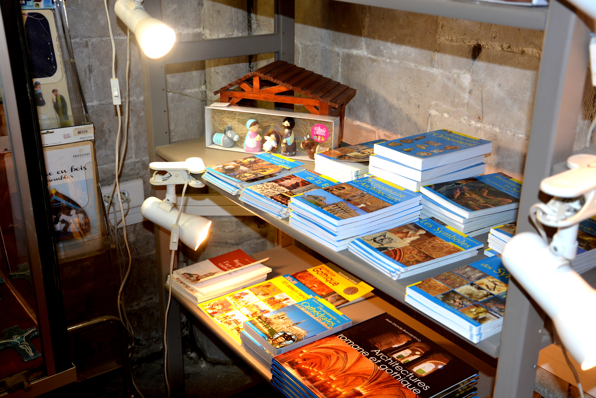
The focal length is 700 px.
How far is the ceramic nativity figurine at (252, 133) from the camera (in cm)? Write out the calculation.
Edge pixels: (255, 120), (252, 152)
Actual span ≈ 7.7 cm
Span in the image = √((255 − 252)² + (152 − 120)²) = 32 px
Distance from the camera = focal length × actual span ÷ span in the image = 700 × 7.7 ÷ 32 = 168.4 cm
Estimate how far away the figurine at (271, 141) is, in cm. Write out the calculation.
Edge pixels: (273, 129), (273, 152)
Actual span ≈ 5.3 cm
Span in the image = 152 − 129 = 23 px
Distance from the camera = focal length × actual span ÷ span in the image = 700 × 5.3 ÷ 23 = 161.3 cm
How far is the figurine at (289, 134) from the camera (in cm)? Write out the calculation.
Edge pixels: (290, 117), (288, 156)
Actual span ≈ 8.9 cm
Span in the image = √((290 − 288)² + (156 − 117)²) = 39 px
Distance from the camera = focal length × actual span ÷ span in the image = 700 × 8.9 ÷ 39 = 159.7 cm
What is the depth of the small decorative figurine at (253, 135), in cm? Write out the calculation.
Edge pixels: (255, 119), (250, 152)
Actual span ≈ 7.8 cm
Span in the image = √((255 − 250)² + (152 − 119)²) = 33 px
Distance from the camera = focal length × actual span ÷ span in the image = 700 × 7.8 ÷ 33 = 165.5 cm
